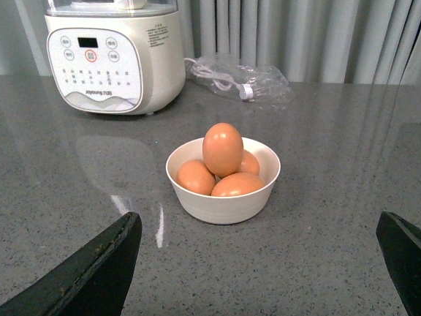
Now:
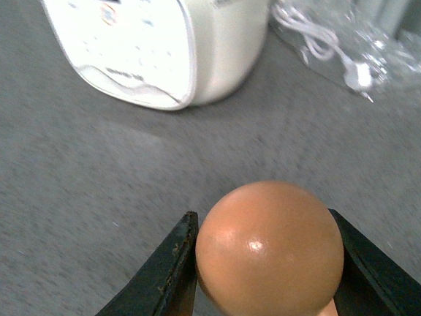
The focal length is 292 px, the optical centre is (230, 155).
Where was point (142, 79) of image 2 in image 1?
[110, 93]
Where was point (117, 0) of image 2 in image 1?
[96, 46]
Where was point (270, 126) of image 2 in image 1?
[194, 119]
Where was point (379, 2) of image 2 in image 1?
[254, 57]
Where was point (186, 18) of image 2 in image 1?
[135, 51]
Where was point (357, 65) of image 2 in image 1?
[243, 85]
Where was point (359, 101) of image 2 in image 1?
[250, 104]
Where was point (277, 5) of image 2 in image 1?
[193, 66]
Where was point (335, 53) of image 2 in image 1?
[232, 85]
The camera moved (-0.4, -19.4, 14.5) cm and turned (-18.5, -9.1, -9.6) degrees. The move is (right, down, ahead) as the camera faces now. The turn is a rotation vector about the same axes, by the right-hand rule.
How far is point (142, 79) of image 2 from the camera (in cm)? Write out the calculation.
Same point in image 1: (110, 93)
Lens distortion: small
Corrected for the turn = (110, 93) rotated by (18.5, 9.1, 9.6) degrees = (170, -28)
Shift in y = -28 - 79 = -107 px
Pixels from centre = -28 - 155 = -183 px
Depth = (focal length * move down - pixels from centre * move ahead) / shift = (292 * (-19.4) - (-183) * 14.5) / (-107) = (-5664.8 - (-2653.5)) / (-107) = -3011.3 / (-107) = 28.1 cm
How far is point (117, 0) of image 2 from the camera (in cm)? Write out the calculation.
Same point in image 1: (96, 46)
Lens distortion: small
Corrected for the turn = (96, 46) rotated by (18.5, 9.1, 9.6) degrees = (158, -92)
Shift in y = -92 - 0 = -92 px
Pixels from centre = -92 - 155 = -247 px
Depth = (focal length * move down - pixels from centre * move ahead) / shift = (292 * (-19.4) - (-247) * 14.5) / (-92) = (-5664.8 - (-3581.5)) / (-92) = -2083.3 / (-92) = 22.6 cm
